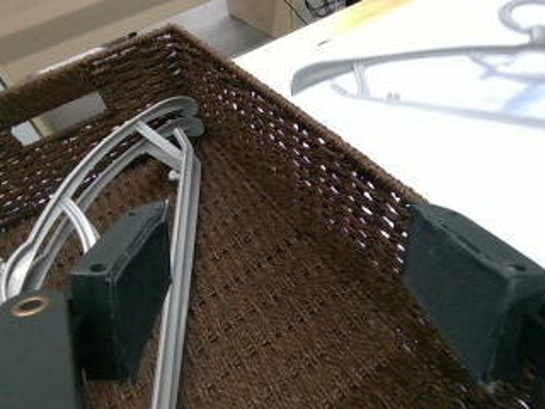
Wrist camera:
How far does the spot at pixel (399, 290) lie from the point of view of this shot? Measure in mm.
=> 217 mm
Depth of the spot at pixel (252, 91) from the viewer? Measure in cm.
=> 25.3 cm
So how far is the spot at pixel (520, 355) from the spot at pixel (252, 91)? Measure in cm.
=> 21.6 cm
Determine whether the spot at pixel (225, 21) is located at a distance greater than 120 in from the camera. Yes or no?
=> no
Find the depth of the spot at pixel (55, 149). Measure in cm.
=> 32.6 cm
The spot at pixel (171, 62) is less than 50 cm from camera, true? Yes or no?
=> yes
